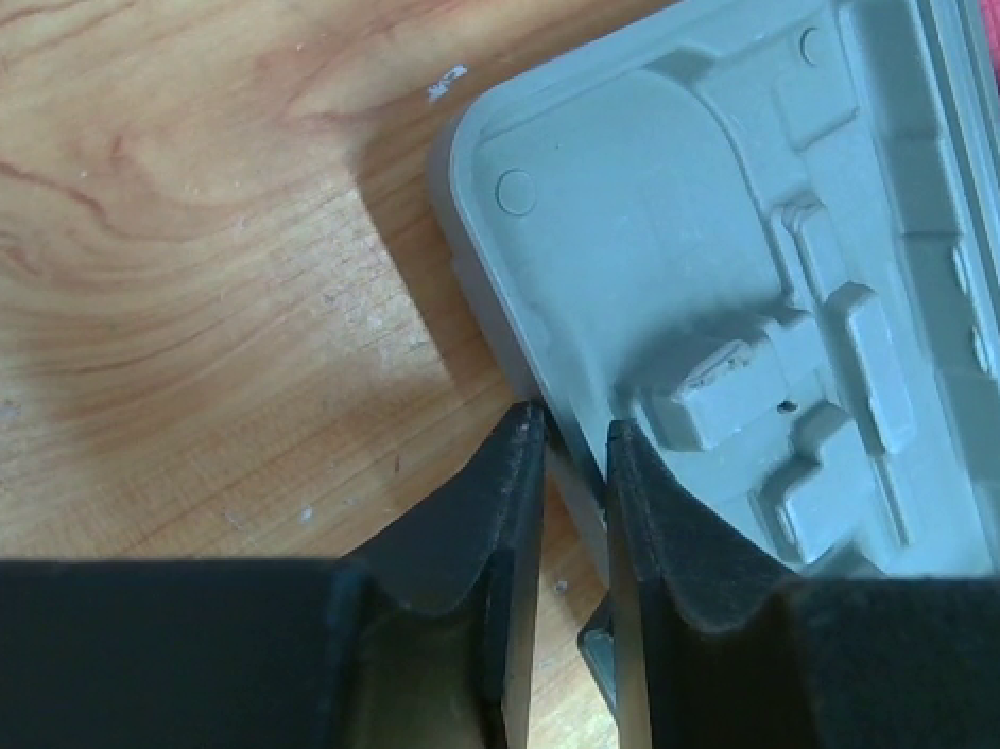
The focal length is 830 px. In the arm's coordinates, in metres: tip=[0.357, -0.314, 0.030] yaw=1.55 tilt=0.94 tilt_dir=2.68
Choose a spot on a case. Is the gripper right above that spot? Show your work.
Case: at (737, 228)
Spot straight below the gripper: (573, 428)
Offset right in the image ~ 0.044 m
Offset up in the image ~ 0.039 m
Image right, in the arm's axes = (cos(yaw), sin(yaw)) = (cos(1.55), sin(1.55)) = (0.021, 1.000)
Image up, in the arm's axes = (-sin(yaw), cos(yaw)) = (-1.000, 0.021)
Move = offset right * image right + offset up * image up = 0.044 * (0.021, 1.000) + 0.039 * (-1.000, 0.021) = (-0.038, 0.045) m
New position = tip + move = (0.357, -0.314) + (-0.038, 0.045) = (0.319, -0.269) m
Distance to move = sqrt((-0.038)**2 + 0.045**2) = 0.059 m
Lined up (within 0.02 m)? 0.059 >= 0.02, so no
